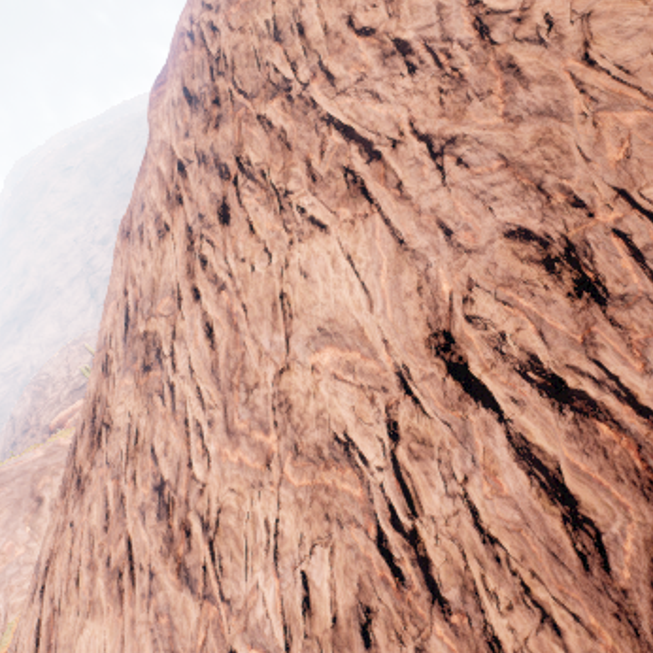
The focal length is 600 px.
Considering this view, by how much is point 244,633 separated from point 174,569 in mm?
1177

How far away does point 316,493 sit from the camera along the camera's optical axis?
4.10 m

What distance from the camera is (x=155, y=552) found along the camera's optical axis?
568cm

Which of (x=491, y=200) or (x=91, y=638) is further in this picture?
(x=91, y=638)

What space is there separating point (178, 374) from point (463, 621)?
3.88 m

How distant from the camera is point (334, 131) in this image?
4572mm

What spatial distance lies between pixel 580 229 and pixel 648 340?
26.7 inches

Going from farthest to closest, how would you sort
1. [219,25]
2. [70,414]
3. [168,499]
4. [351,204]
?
[70,414] > [219,25] > [168,499] > [351,204]

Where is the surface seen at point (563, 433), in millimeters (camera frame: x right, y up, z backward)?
(1137, -493, -2904)

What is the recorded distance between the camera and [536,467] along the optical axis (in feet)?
9.75

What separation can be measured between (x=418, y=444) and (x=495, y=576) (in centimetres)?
79

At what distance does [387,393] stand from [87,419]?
6665 mm

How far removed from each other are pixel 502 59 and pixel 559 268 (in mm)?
1469

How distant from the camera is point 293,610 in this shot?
4.04 meters

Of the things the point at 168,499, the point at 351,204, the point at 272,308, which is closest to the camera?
the point at 351,204

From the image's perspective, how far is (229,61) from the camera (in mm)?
6102

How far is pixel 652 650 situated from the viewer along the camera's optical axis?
2455 millimetres

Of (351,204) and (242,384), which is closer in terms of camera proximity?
(351,204)

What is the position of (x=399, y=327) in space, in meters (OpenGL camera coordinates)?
(0.46, 0.01, -3.80)

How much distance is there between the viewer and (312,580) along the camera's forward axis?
397cm

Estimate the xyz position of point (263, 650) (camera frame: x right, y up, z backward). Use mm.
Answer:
(-379, -1999, -4169)

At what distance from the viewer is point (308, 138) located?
4819mm

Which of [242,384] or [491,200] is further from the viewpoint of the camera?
[242,384]
